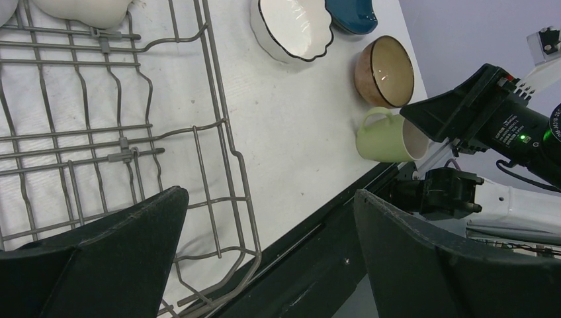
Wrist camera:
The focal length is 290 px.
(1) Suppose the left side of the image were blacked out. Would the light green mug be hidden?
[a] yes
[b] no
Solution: [b] no
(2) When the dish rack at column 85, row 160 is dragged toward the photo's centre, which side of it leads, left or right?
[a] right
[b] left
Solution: [a] right
